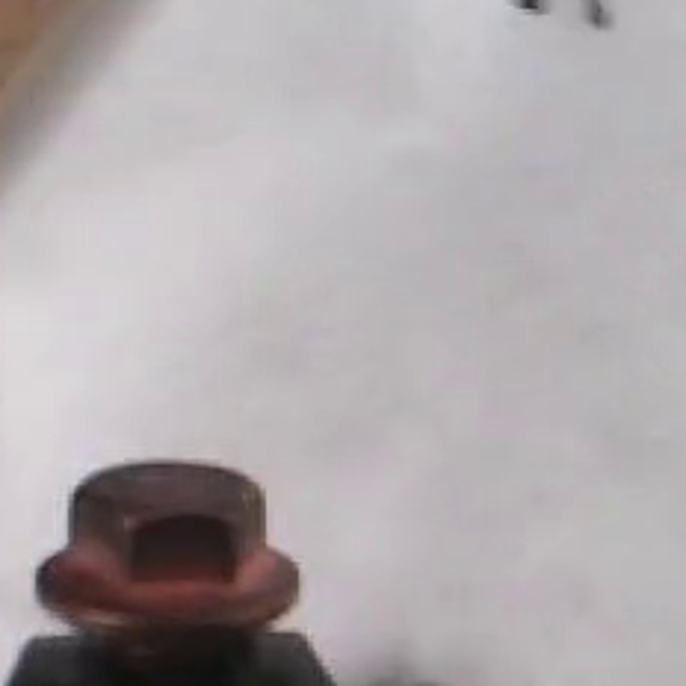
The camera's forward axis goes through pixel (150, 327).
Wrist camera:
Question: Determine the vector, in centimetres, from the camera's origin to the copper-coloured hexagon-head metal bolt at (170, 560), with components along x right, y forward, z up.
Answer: [0.1, 10.3, -1.6]

